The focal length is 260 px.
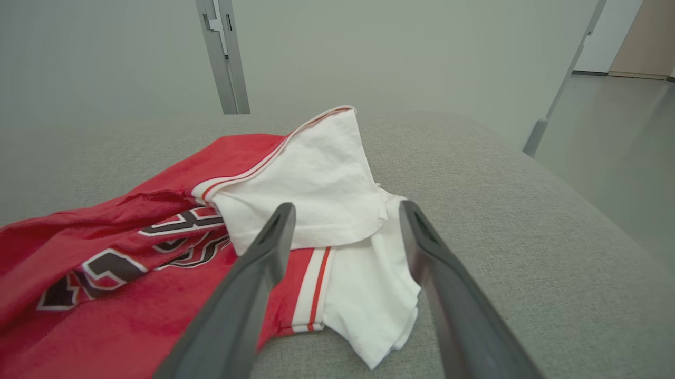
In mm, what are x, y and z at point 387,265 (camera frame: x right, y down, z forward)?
(37, 56, 191)

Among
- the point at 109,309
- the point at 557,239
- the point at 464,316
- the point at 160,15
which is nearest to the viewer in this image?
the point at 464,316

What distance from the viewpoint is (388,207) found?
223 mm

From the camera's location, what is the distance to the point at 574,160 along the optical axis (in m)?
1.64

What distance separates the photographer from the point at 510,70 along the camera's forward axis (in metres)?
0.76

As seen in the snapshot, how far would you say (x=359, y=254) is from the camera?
0.21 m

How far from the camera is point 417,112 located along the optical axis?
0.50 m

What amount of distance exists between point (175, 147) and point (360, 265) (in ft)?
0.93

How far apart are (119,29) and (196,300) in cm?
77.1

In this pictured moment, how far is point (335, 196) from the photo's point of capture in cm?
22.2

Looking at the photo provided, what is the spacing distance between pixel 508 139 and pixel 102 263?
3.531 ft

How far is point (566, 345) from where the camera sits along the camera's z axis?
17.0 centimetres

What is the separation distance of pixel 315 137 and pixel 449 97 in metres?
0.70

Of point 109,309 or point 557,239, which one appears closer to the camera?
point 109,309

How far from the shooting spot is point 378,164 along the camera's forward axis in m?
0.32

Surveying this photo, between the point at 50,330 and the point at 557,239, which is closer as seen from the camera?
the point at 50,330

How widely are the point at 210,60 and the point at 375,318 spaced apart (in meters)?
0.74

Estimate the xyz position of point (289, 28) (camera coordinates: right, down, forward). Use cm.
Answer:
(-12.1, -40.2, 64.4)

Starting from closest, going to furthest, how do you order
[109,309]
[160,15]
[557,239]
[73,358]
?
[73,358] → [109,309] → [557,239] → [160,15]

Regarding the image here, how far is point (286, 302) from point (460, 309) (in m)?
0.13

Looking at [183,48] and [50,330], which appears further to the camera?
[183,48]

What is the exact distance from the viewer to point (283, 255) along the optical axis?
0.09 metres

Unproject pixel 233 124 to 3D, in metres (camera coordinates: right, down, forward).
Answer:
(-0.161, -0.099, 0.401)
